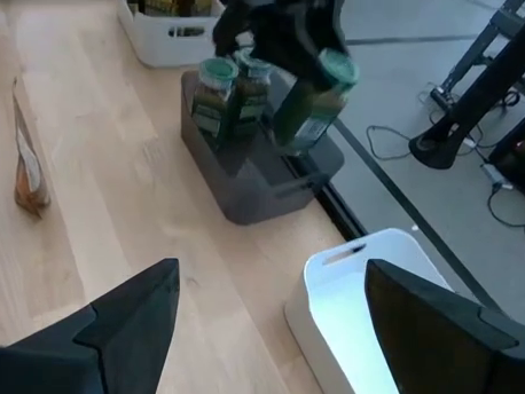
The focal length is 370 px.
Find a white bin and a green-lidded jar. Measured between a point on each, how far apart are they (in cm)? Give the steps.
White bin: at (328, 310), depth ≈ 38.8 cm
Green-lidded jar: at (310, 109), depth ≈ 36.2 cm
Gap in the image plane ≈ 20.6 cm
Depth gap = 38.8 − 36.2 = 2.6 cm
Distance = √(gap in the image plane² + depth gap²) = √(20.6² + 2.6²) = 20.8 cm
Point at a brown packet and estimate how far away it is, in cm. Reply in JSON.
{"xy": [32, 199], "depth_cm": 36.0}
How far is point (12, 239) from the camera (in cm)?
36.2
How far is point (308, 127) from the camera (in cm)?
38.2
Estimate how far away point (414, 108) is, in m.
2.349
